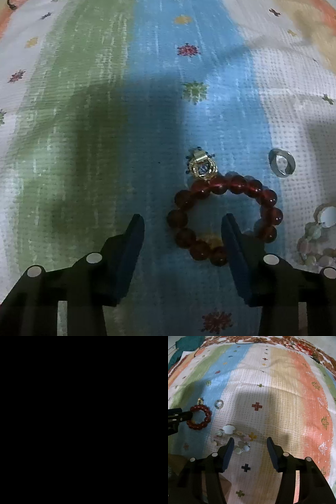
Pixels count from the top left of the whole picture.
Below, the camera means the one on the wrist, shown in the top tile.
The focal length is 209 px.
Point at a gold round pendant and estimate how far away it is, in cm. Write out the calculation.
Position in the image: (203, 166)
Endpoints: (193, 150), (208, 179)
Span in pixels = √((208 - 193)² + (179 - 150)²) = 33 px
Actual span ≈ 2.3 cm
Depth = focal length × actual span / span in pixels = 209 × 2.3 / 33 = 14.6 cm
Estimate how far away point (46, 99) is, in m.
0.15
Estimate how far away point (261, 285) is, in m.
0.07
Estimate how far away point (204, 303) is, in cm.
11.9
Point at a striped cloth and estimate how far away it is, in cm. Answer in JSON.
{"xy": [77, 97], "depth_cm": 15.2}
